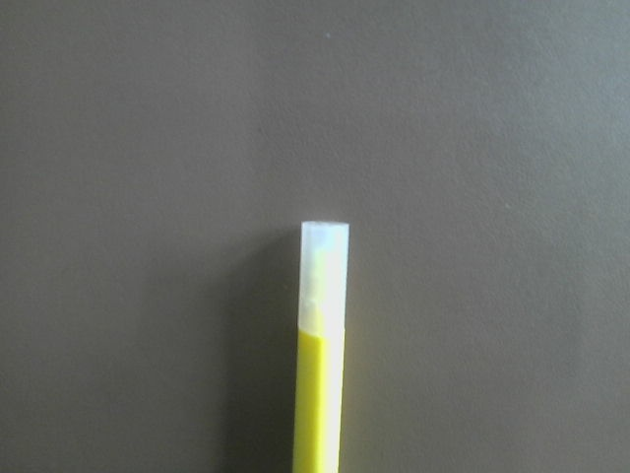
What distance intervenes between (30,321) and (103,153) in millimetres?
63

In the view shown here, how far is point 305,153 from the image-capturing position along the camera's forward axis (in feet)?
0.503

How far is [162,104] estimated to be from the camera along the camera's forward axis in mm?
150

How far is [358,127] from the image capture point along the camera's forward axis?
153mm

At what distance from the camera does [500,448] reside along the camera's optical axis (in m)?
0.167

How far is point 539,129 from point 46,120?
0.542ft

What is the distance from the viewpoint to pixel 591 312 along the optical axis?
164 mm

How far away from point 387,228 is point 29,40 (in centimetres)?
13.2

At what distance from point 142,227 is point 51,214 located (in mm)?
30

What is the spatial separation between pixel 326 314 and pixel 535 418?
0.090 m

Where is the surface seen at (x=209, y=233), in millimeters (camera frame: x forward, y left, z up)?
(155, 36, 1)

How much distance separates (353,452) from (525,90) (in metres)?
0.141

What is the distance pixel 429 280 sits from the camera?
160 mm

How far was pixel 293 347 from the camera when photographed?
16.0 cm

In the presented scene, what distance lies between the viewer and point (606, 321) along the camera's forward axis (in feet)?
0.540

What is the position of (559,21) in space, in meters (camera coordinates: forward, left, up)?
(0.153, -0.082, 0.072)

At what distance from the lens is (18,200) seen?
0.151 m

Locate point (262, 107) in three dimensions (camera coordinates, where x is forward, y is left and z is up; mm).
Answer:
(151, 18, 42)
